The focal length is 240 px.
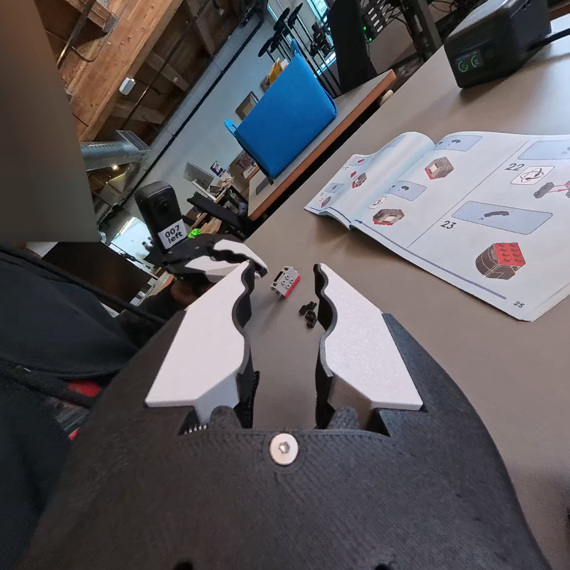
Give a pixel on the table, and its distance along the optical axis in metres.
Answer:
[463, 344], 0.130 metres

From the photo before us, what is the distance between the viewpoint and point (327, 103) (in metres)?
1.007

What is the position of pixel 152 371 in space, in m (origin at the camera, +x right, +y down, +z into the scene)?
(-0.038, 0.025, 0.070)

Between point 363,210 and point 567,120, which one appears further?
point 363,210

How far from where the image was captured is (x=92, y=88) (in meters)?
3.475

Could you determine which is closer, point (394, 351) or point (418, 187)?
point (394, 351)

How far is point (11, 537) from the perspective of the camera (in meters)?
0.141

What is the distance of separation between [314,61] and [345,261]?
5.311m

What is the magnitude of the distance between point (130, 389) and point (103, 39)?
5.223 metres

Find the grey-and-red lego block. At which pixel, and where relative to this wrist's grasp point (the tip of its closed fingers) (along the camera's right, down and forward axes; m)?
[286, 281], offset (0.003, 0.011, 0.136)

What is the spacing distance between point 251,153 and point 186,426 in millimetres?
1224

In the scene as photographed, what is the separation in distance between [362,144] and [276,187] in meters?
0.614

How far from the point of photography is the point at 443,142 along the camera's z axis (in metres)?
0.235

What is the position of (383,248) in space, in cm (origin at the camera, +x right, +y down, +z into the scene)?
(9.3, -3.4, 22.5)

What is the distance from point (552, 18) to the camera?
0.883 feet

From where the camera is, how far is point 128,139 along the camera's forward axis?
484.7 cm

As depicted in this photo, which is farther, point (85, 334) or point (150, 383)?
point (85, 334)

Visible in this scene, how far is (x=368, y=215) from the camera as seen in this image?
0.803 ft

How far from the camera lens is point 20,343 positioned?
0.724ft
